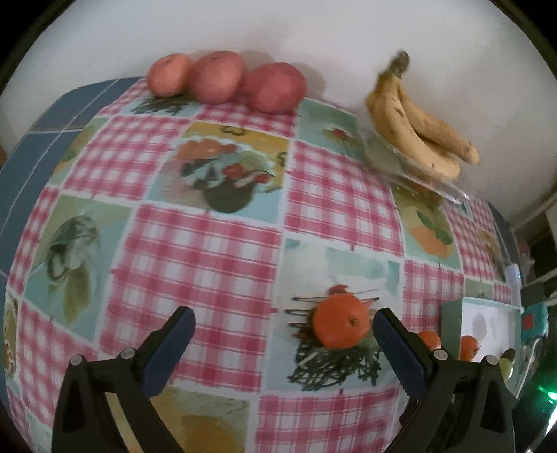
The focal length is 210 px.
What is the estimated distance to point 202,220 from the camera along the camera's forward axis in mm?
155

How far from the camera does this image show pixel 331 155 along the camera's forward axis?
0.23 metres

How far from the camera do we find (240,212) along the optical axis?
6.48 inches

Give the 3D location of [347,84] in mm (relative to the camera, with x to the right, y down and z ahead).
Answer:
(103, -250, 254)

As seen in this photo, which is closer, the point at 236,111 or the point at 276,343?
the point at 276,343

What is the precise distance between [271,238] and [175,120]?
0.18 metres

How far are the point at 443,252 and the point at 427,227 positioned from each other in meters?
0.04

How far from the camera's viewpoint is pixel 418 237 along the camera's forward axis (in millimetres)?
203

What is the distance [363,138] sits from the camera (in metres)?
0.21

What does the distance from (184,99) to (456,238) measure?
42.2 cm

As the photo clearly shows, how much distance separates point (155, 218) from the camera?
14.7 cm

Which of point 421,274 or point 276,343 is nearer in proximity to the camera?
point 276,343

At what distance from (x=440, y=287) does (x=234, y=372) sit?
0.721ft

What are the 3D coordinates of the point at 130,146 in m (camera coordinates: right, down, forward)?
(-0.159, -0.103, 0.164)

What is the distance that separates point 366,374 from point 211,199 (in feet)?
0.62

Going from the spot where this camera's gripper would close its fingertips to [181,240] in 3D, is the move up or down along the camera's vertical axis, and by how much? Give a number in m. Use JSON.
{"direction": "up", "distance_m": 0.038}

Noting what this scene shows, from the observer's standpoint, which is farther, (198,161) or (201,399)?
(198,161)

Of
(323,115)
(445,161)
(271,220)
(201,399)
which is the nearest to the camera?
(201,399)

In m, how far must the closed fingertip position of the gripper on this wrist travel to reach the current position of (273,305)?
0.02

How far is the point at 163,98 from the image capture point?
0.692 feet

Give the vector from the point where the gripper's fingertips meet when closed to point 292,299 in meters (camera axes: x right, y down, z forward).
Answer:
(0.007, 0.005, 0.020)

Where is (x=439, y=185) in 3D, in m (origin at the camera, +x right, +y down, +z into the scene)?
(0.190, -0.072, 0.199)

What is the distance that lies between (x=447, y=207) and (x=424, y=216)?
0.318 ft

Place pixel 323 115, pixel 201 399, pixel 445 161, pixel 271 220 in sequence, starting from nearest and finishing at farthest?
pixel 201 399 → pixel 271 220 → pixel 445 161 → pixel 323 115

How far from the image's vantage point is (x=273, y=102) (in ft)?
0.69

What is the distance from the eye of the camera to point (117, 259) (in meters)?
0.13

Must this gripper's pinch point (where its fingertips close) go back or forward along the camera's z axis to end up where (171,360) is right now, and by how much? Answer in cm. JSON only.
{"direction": "back", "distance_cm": 5.8}
